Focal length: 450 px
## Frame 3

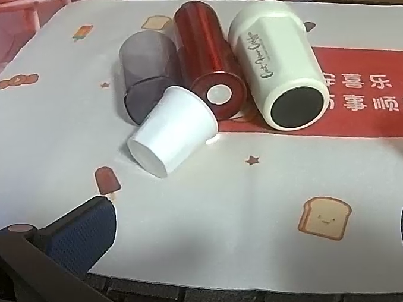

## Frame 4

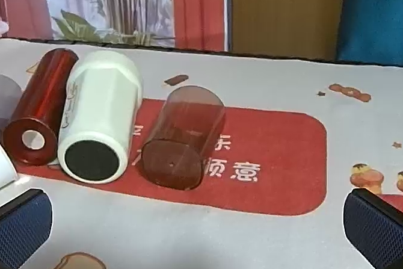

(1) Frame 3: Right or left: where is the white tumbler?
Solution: right
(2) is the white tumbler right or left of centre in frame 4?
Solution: left
